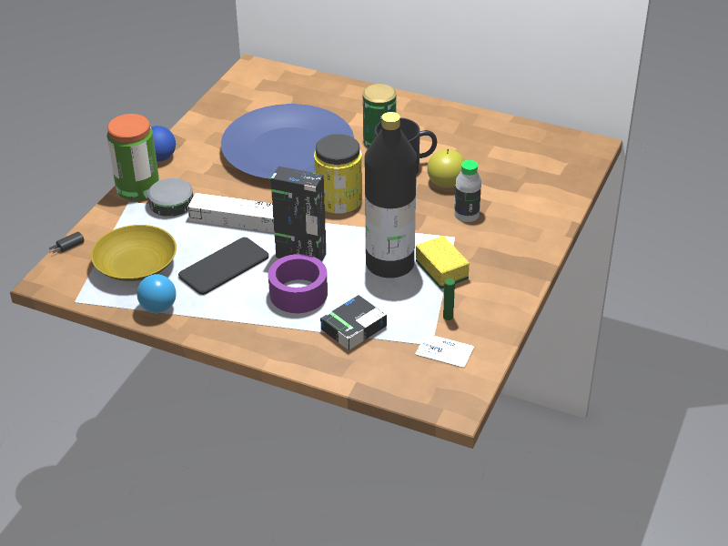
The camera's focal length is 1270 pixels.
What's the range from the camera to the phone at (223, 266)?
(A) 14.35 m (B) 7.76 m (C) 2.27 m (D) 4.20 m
(C) 2.27 m
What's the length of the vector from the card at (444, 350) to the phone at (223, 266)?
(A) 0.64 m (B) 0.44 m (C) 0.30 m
(B) 0.44 m
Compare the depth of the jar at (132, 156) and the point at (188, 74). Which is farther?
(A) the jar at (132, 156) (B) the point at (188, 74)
(B) the point at (188, 74)
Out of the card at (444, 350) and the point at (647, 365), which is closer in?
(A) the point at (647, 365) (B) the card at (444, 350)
(B) the card at (444, 350)
